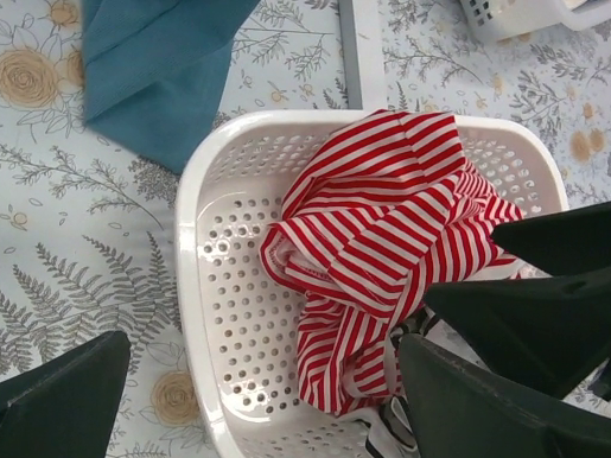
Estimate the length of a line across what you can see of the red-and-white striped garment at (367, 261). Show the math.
Actual size ≈ 17.5 cm
Endpoints: (298, 341), (462, 152)
Apparent size = √((462 - 298)² + (341 - 152)²) = 250 px
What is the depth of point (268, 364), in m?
0.37
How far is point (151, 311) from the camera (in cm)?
32.9
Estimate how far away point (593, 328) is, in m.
0.18
